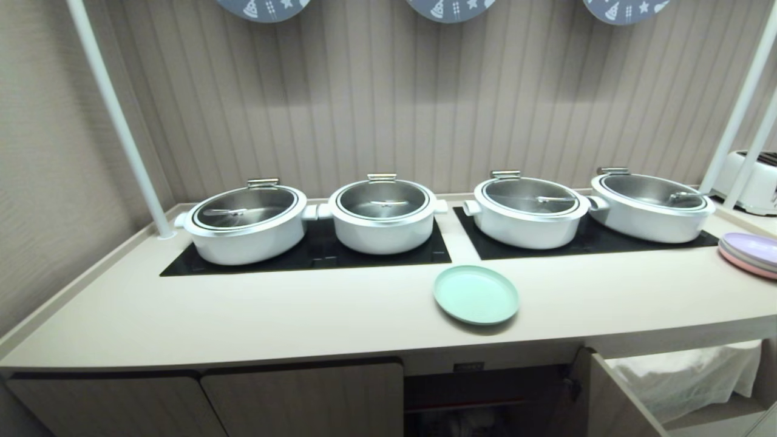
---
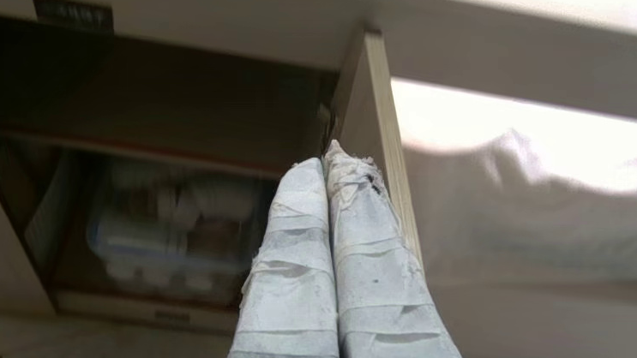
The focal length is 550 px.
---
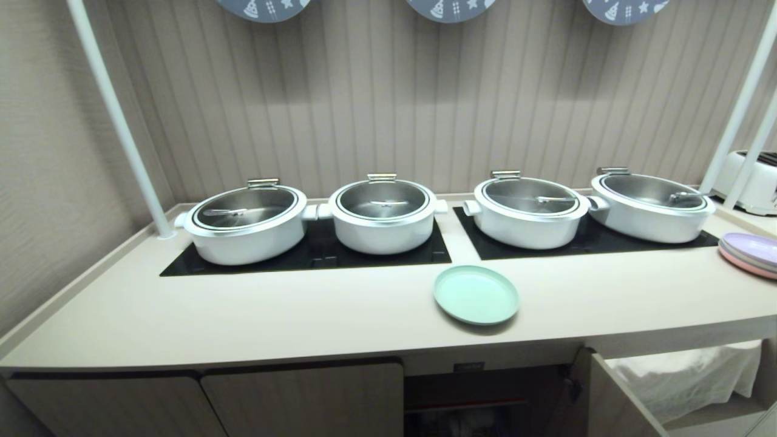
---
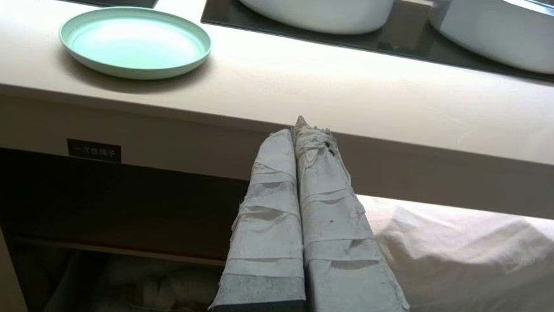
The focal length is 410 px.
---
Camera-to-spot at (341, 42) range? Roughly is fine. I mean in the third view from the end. Close to 486 mm.
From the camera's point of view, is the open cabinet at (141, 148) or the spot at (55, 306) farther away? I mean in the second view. The spot at (55, 306) is the more distant one.
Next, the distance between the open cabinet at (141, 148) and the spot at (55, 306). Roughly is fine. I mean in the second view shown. That's roughly 469 mm.
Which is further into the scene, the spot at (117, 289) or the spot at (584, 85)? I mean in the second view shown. The spot at (117, 289), it's more distant.
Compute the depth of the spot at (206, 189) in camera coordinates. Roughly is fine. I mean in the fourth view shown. The camera is 1008 mm from the spot at (206, 189).
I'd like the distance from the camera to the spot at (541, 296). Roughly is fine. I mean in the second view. Its depth is about 930 mm.
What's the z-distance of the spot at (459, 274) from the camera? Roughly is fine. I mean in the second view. The spot at (459, 274) sits about 885 mm away.
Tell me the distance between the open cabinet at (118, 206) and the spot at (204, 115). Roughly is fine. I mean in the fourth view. Looks like 517 mm.
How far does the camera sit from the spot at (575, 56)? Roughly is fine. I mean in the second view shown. Its depth is about 486 mm.
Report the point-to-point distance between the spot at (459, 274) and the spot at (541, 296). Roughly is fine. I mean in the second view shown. roughly 157 mm
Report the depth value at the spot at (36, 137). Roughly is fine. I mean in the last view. It's 517 mm away.
